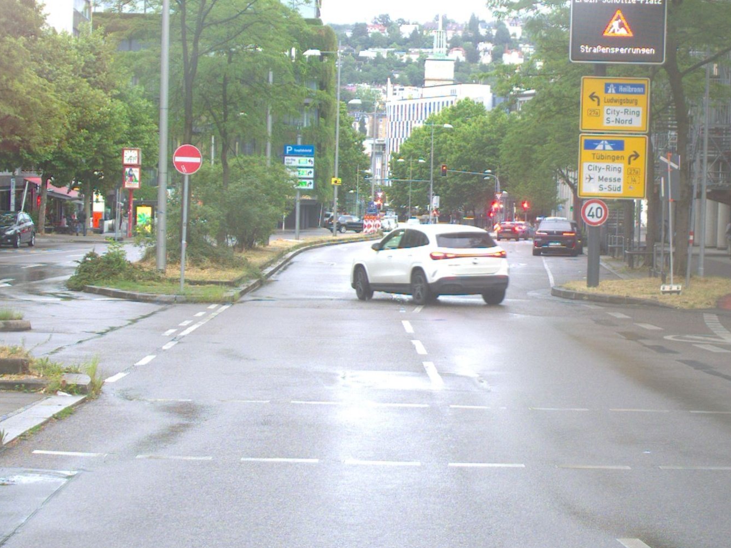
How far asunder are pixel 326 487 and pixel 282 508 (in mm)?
1022

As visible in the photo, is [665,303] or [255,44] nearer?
[665,303]

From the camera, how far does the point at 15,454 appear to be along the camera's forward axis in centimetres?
1239

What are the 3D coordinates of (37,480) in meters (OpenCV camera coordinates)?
(-1.96, 1.23, 11.27)

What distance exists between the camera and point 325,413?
1581 cm

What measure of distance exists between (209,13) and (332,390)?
3314 cm

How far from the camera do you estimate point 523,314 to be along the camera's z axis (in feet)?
111

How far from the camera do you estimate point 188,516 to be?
10.2 m

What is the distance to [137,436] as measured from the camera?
13803mm

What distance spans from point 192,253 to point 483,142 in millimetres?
10024

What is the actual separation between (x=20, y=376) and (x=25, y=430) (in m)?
3.27

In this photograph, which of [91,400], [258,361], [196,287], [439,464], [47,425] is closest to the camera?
[439,464]

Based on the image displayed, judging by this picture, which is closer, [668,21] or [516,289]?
[516,289]

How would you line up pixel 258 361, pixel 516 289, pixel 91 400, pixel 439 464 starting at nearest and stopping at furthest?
pixel 439 464 → pixel 91 400 → pixel 258 361 → pixel 516 289

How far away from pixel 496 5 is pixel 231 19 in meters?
11.1

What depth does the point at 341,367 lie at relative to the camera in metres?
21.0

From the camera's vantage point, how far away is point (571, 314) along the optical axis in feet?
111

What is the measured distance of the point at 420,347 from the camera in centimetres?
2476

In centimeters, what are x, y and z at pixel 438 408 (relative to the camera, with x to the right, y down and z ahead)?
(63, 117, 1643)

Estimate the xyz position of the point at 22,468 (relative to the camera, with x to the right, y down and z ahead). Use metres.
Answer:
(-2.15, 1.22, 11.86)

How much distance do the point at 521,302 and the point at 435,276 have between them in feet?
5.90

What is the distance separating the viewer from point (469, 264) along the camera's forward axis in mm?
36612

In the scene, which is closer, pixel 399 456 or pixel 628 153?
pixel 399 456
